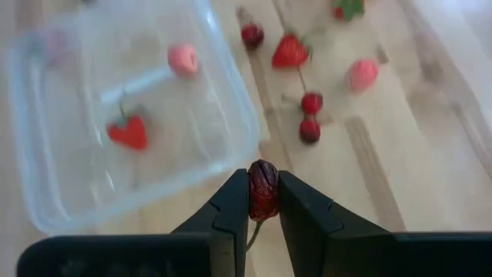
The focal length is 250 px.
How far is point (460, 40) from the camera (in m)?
0.244
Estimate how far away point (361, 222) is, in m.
0.063
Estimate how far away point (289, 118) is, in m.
0.240
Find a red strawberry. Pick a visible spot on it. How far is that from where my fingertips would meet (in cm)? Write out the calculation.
Where the fingertips would meet: at (269, 181), depth ≈ 10.9 cm
Red strawberry: at (128, 133), depth ≈ 22.9 cm
Forward = object depth − fingertip depth = 22.9 − 10.9 = 12.0 cm
Right of the fingertips ≈ -11.8 cm
Down from the fingertips ≈ -2.4 cm
Total distance = √(forward² + right² + down²) = √(12.0² + (-11.8)² + (-2.4)²) = 17.0 cm
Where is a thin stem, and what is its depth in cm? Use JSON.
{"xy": [255, 232], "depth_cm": 22.0}
